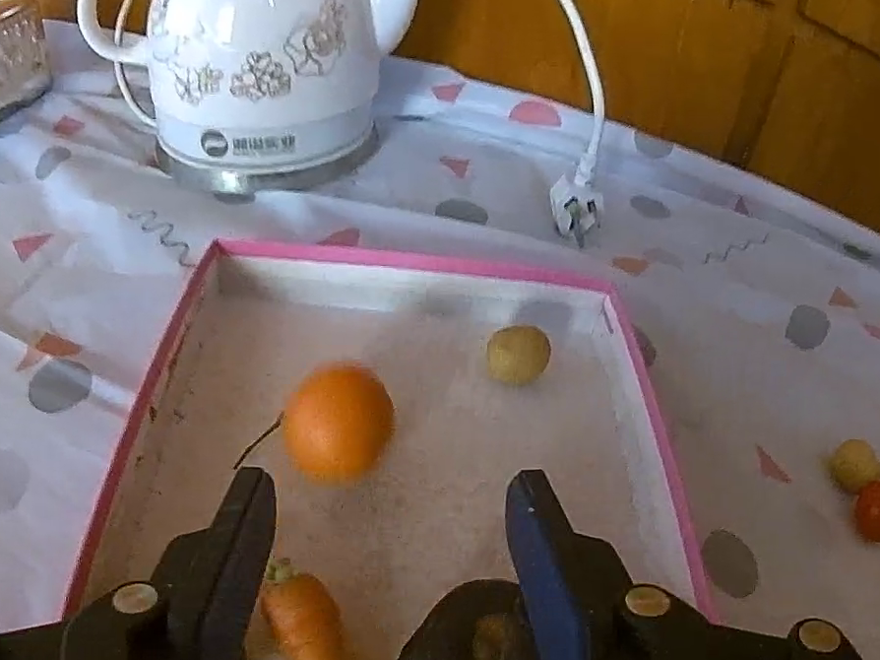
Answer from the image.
If a depth image from this camera shows near things brighter, would the white kettle @ (266, 50) appear brighter than the carrot @ (312, 651)? No
Dragging the mouse pointer from the carrot @ (312, 651) to the small yellowish fruit @ (519, 354) in this image, which way would it move, left or right? Right
Told to pick the object farther right in the photo, which should the robot choose: the small yellowish fruit @ (519, 354) or the carrot @ (312, 651)? The small yellowish fruit
If the white kettle @ (266, 50) were pulled directly toward the yellow fruit @ (856, 464), would it move to the left or right in the image? Right
With x increasing rightward, is the step dx from the yellow fruit @ (856, 464) to the image centre positive? No
Should a planner that only sees the left half of the picture be able to grasp the pink-rimmed tray @ (574, 440)? No
